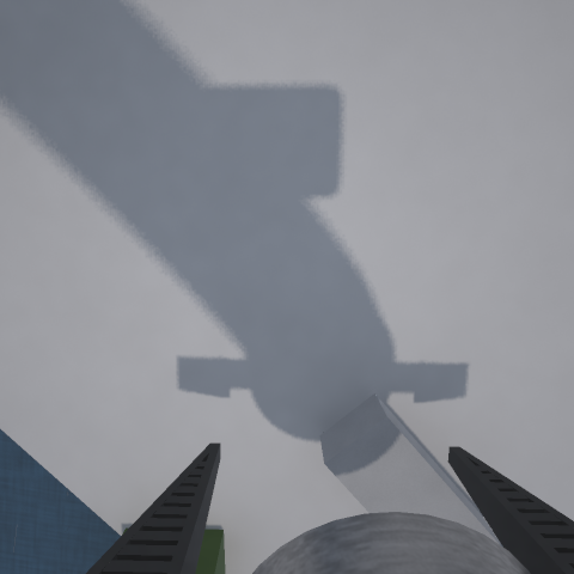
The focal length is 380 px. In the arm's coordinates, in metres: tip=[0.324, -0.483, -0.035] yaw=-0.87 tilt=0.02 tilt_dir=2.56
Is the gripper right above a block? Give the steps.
Block: pixel (392, 468)
Going straight down, the gripper lands at: (323, 403)
Gap right in the picture: about 0.031 m
Gap up in the picture: about -0.019 m
Picture right, in the arm's axes = (cos(yaw), sin(yaw)) = (cos(-0.87), sin(-0.87)) = (0.645, -0.764)
Picture up, in the arm's axes = (-sin(yaw), cos(yaw)) = (0.764, 0.645)
Move = gap right * picture right + gap up * picture up = 0.031 * (0.645, -0.764) + (-0.019) * (0.764, 0.645) = (0.005, -0.036) m
Target = tip + move = (0.324, -0.483) + (0.005, -0.036) = (0.329, -0.519) m
Distance to move = sqrt(0.005^2 + (-0.036)^2) = 0.036 m
Lined up (within 0.02 m)? 0.036 >= 0.02, so no
